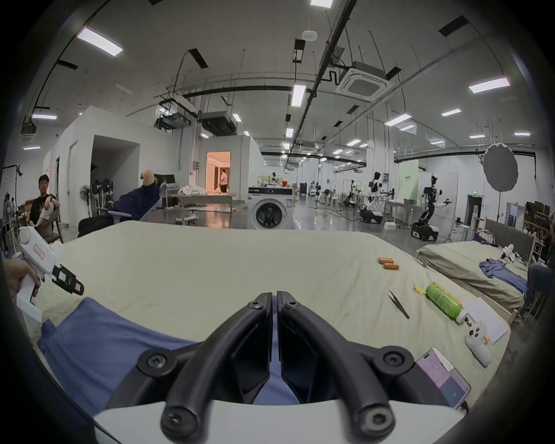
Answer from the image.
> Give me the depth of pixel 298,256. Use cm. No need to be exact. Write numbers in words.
sixty-nine centimetres
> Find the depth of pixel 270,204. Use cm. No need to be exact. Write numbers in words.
two hundred twenty centimetres
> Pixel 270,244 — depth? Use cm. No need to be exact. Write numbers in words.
eighty-one centimetres
